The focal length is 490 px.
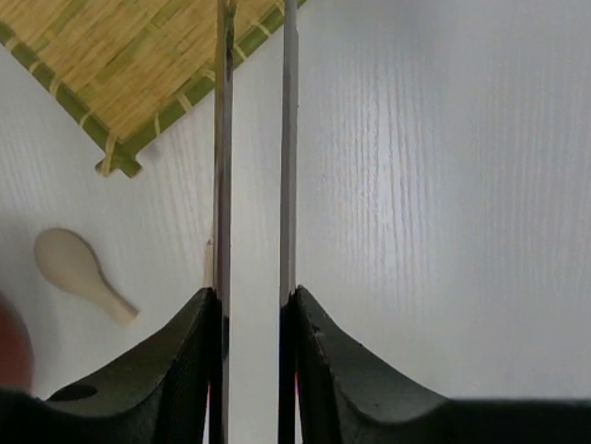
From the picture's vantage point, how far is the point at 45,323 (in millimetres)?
299

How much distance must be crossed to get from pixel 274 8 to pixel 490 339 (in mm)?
240

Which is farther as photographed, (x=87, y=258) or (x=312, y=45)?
(x=87, y=258)

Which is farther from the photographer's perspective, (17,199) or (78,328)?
(78,328)

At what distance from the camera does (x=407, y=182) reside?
287 mm

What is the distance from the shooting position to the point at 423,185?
0.29m

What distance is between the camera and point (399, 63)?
268 mm

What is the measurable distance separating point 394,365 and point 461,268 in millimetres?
77

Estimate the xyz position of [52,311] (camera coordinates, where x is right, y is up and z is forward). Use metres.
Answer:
(-0.154, -0.057, 0.297)

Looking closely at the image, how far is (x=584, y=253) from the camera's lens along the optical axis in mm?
306

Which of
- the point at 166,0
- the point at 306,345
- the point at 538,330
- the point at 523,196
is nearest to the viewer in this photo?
the point at 306,345

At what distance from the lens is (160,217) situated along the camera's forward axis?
0.28m

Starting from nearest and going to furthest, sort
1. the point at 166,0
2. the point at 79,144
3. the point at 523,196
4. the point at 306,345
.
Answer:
the point at 306,345
the point at 166,0
the point at 79,144
the point at 523,196

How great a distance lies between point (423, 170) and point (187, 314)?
0.658 feet

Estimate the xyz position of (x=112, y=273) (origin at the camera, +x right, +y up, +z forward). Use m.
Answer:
(-0.113, -0.032, 0.292)

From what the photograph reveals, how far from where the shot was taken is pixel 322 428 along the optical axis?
86 millimetres

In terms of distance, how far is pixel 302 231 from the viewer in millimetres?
292

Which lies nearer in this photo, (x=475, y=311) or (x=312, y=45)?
(x=312, y=45)

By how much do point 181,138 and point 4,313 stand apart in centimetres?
15.5

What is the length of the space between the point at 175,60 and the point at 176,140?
0.04 metres

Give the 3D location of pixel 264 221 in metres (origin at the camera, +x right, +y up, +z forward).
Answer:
(-0.019, 0.000, 0.289)

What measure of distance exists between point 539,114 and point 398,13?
0.323 feet

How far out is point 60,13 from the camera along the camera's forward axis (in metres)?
0.24
